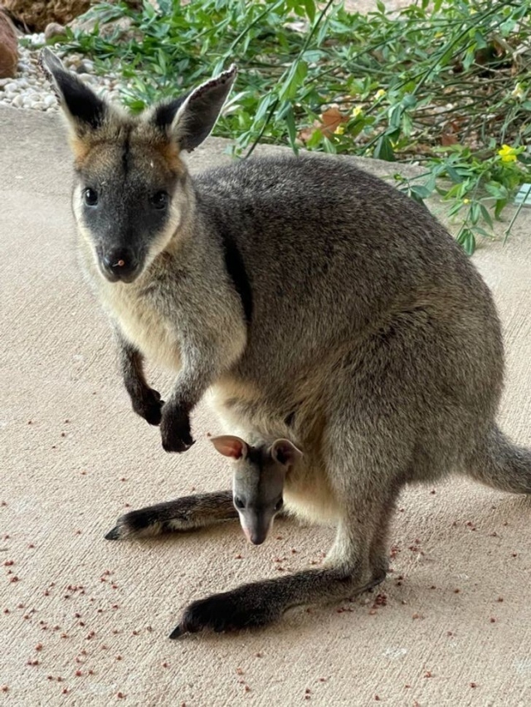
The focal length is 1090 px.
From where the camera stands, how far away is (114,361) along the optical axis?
165 inches

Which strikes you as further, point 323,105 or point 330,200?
point 323,105

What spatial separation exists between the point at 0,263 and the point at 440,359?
2461mm

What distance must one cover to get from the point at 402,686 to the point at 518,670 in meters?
0.31

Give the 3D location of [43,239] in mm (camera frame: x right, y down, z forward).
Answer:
(-1023, -526, 5020)

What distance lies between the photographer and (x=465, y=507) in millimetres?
3479

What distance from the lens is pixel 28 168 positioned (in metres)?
5.74

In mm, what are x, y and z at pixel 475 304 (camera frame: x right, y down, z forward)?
(607, -142, 3141)

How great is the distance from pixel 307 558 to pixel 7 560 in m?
0.88

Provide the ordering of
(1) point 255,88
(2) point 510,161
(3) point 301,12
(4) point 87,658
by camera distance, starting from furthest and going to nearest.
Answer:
(1) point 255,88 → (2) point 510,161 → (3) point 301,12 → (4) point 87,658

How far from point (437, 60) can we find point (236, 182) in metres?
2.22

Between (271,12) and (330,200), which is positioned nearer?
(330,200)

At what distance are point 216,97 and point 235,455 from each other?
1.00m

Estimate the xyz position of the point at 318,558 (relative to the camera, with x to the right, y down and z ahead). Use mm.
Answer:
(157, 611, 3252)

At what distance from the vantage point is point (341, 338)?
3.07m

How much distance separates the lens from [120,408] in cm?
393

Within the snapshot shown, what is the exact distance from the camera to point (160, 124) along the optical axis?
9.40 feet

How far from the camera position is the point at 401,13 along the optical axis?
632cm

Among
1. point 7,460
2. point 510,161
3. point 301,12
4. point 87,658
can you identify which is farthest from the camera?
point 510,161

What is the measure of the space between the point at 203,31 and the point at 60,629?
3.81 metres

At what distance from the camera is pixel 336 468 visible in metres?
3.00

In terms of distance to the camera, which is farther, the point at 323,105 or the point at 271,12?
the point at 323,105

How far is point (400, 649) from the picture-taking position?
2.83m
